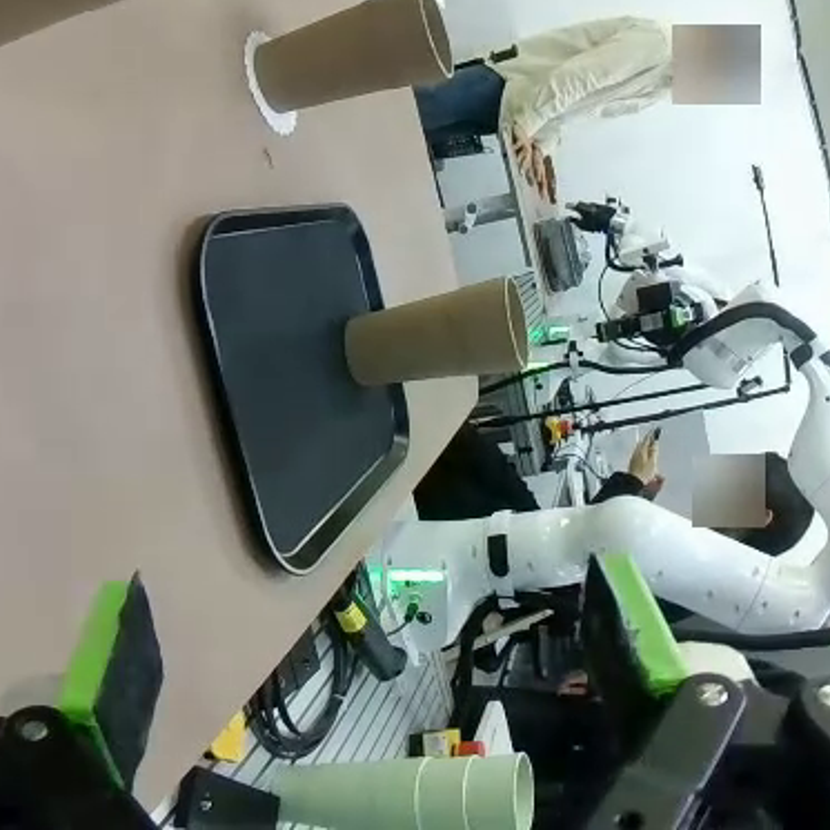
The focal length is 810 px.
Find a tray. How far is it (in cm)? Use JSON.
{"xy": [285, 274], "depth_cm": 64.9}
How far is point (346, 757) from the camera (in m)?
0.863
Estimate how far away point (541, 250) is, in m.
2.480
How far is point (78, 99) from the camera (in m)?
0.431
